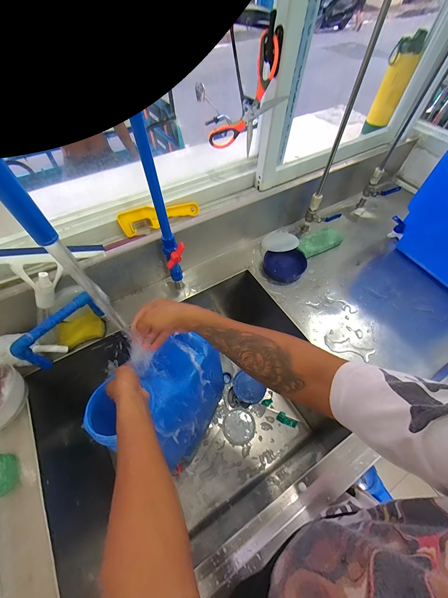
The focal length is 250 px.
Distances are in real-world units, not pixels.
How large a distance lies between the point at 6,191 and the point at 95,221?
43.5cm

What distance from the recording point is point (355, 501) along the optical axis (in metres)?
0.416

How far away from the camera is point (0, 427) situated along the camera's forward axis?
0.475m

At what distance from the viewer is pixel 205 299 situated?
1.037 m

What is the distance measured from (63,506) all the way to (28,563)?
0.086 metres

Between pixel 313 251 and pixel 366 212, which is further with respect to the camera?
pixel 366 212

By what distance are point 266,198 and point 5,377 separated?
782mm

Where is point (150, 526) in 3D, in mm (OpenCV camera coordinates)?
(-75, 232, 251)

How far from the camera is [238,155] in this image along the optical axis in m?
0.748

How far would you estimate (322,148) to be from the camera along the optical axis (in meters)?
0.892

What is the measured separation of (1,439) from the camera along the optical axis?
1.567 feet

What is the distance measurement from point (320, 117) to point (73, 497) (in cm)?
147.1

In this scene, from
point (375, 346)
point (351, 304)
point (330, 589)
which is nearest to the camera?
point (330, 589)

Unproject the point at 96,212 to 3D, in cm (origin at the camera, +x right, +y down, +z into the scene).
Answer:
(-30.4, -20.5, 58.5)

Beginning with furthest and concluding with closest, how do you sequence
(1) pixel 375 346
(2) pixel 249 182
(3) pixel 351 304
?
(2) pixel 249 182 > (3) pixel 351 304 > (1) pixel 375 346

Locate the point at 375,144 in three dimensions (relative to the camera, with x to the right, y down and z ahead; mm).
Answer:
(577, -589, 939)

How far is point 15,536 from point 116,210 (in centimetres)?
63.2

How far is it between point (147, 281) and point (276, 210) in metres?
0.452

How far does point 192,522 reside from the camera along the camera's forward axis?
0.692 metres

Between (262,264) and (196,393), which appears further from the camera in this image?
(262,264)

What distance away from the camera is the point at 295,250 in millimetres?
740

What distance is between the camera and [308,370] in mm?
313

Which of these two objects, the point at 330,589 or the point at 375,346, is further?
the point at 375,346
